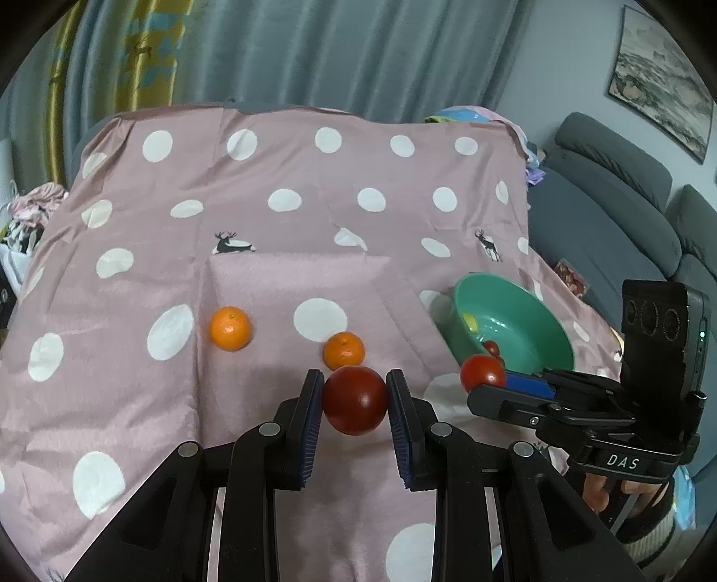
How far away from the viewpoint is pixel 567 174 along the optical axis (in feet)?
2.43

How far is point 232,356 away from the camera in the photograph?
0.27 metres

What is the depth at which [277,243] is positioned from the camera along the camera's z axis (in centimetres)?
43.2

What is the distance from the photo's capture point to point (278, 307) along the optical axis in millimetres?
341

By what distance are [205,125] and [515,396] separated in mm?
649

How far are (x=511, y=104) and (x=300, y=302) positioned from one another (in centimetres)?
159.9

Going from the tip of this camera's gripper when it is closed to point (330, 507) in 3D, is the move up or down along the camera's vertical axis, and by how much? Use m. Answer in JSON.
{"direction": "down", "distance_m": 0.119}

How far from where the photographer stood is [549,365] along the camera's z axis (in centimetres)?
33.4

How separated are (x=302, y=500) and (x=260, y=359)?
0.515 feet

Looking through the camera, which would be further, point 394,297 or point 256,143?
point 256,143

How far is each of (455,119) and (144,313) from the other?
36.22 inches

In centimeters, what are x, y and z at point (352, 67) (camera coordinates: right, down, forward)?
(-1.1, -89.9, 75.7)

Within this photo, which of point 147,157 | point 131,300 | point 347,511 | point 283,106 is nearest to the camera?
point 347,511

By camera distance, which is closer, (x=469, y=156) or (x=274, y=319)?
(x=274, y=319)

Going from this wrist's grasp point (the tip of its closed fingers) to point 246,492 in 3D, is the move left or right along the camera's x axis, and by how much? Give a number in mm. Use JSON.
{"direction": "left", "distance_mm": 26}

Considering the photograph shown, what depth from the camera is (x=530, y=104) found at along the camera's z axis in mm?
945

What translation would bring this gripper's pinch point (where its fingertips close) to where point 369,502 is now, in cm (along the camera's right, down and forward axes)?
(1.1, 12.4, 5.0)

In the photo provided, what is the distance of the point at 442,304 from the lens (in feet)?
1.40

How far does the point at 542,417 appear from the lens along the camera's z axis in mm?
106

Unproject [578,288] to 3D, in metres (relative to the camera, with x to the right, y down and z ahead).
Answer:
(0.636, -0.047, 0.599)

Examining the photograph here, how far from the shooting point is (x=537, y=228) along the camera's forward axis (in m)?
0.71

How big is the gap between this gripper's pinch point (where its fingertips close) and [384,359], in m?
0.19

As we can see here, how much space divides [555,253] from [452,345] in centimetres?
63.9

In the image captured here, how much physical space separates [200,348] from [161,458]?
0.12 meters

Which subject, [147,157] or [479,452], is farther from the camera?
[147,157]

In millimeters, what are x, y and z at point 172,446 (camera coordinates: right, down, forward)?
(-154, 118, 172)

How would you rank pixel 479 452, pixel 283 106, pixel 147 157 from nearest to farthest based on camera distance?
1. pixel 479 452
2. pixel 147 157
3. pixel 283 106
